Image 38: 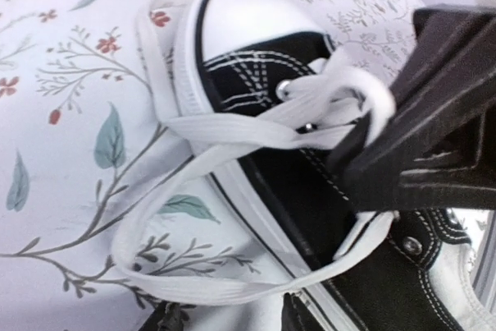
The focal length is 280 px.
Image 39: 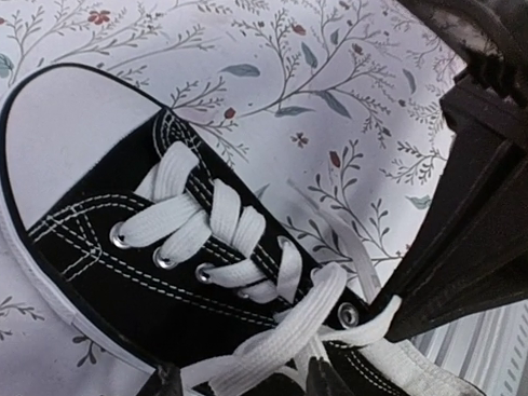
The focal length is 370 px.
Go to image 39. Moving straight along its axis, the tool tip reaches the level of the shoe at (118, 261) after 0.035 metres.
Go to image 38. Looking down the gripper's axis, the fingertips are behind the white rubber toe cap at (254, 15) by 0.067 metres.
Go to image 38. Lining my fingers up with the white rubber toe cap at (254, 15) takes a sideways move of 0.010 metres right.
